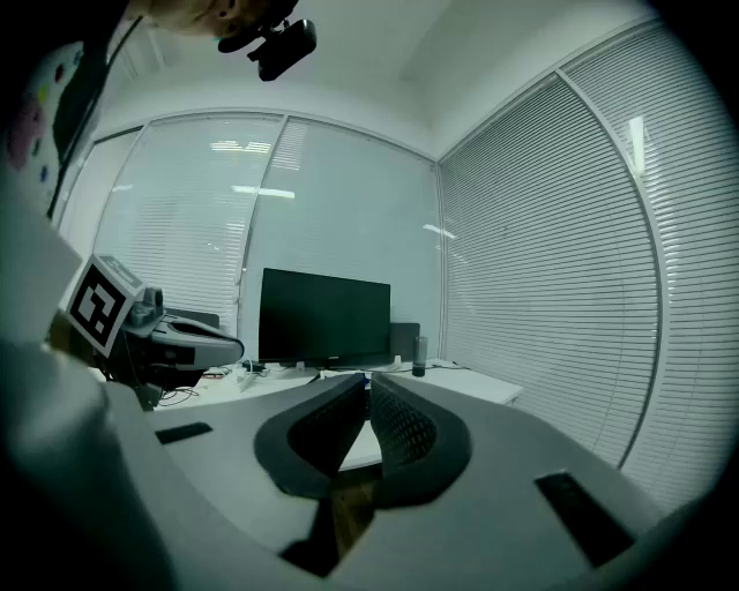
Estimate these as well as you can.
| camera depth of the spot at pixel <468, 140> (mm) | 900 |
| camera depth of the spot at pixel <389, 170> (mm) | 1107 |
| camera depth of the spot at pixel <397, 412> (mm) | 75 |
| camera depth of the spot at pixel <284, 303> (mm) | 637 |
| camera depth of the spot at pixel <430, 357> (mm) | 1126 |
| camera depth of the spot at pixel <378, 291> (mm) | 878 |
